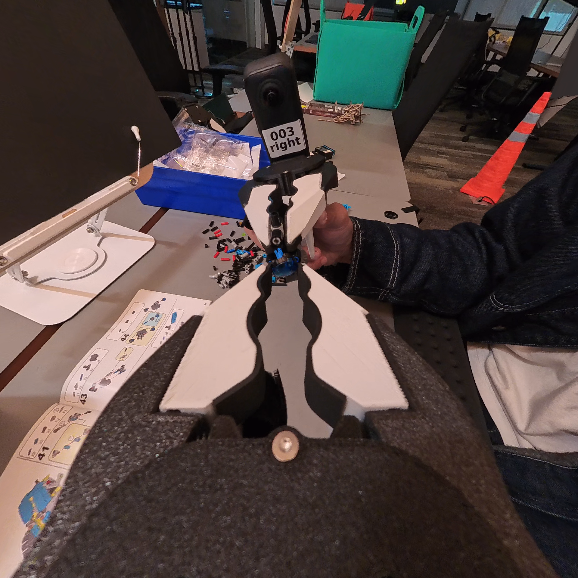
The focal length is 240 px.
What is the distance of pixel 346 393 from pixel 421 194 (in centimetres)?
238.1

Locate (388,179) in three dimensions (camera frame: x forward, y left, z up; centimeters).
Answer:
(72.1, -29.6, 32.6)

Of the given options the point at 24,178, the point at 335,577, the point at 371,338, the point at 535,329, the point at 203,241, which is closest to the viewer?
the point at 335,577

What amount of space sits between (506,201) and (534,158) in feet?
12.116

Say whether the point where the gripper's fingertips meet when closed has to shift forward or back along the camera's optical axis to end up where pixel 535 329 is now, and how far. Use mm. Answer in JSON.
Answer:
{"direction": "forward", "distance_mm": 179}

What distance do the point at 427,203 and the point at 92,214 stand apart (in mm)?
2185

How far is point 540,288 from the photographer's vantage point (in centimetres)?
29.0

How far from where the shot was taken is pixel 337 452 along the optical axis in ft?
0.166

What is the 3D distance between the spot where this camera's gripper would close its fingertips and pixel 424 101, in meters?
1.066

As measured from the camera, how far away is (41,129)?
0.952 feet

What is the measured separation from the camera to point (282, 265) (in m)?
0.150

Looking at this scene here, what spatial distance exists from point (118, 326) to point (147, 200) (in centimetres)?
32.6

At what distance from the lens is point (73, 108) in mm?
316

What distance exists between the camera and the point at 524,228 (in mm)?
325

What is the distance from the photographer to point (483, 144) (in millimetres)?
2855

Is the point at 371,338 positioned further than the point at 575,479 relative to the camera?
No

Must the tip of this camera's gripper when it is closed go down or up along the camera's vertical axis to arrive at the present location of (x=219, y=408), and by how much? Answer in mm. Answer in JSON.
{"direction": "down", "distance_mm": 46}

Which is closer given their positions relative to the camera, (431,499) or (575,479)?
(431,499)

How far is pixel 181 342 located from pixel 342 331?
0.055 m

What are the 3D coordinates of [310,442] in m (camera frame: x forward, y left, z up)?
(0.052, -0.005, -0.033)

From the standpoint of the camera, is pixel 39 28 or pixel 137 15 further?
pixel 137 15

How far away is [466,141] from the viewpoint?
9.479 feet

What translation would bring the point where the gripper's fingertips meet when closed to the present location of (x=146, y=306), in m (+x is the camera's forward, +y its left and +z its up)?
(0.238, 0.229, -0.042)

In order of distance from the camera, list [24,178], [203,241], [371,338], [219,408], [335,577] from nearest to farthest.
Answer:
[335,577]
[219,408]
[371,338]
[24,178]
[203,241]

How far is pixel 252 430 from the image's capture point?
28.4cm

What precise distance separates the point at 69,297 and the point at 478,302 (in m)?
0.633

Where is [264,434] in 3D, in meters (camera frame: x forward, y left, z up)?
(0.283, 0.028, -0.170)
